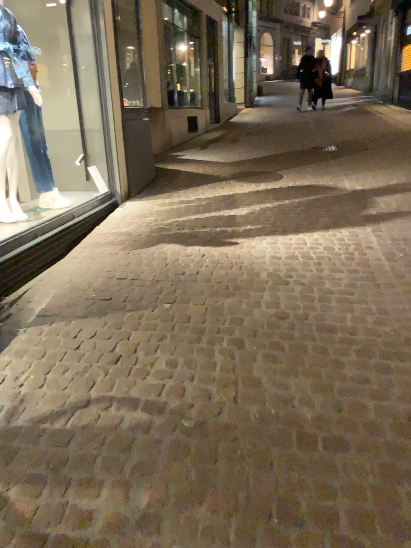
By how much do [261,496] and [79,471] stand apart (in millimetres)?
654

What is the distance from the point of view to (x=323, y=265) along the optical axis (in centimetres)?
327

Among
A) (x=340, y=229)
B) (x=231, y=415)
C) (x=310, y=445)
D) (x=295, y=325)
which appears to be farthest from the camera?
(x=340, y=229)

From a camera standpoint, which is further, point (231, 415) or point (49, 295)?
point (49, 295)

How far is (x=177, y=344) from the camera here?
2.38 m

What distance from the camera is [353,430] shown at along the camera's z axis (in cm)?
177

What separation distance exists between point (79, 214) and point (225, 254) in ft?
5.03

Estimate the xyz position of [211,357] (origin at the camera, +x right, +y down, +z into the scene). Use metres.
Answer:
(0.04, 0.45, 2.26)

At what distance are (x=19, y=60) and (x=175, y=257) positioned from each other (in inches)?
73.6

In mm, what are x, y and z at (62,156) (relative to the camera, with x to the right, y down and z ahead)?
(-1346, -1055, 4273)

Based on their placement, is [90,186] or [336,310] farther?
[90,186]

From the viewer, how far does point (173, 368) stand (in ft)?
7.18

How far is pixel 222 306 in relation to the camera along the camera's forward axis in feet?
9.02

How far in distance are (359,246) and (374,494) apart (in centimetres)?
237

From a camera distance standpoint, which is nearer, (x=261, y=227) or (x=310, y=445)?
(x=310, y=445)

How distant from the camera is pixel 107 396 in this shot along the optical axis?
2012 millimetres

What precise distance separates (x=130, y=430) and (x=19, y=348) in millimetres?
926

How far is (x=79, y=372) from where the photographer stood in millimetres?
2184

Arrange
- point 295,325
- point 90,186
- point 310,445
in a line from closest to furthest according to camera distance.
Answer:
1. point 310,445
2. point 295,325
3. point 90,186

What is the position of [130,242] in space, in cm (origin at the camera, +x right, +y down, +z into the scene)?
(-63, -22, 383)

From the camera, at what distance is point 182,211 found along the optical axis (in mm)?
4598

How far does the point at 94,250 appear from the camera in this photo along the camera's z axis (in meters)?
3.68

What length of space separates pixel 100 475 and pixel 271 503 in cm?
61
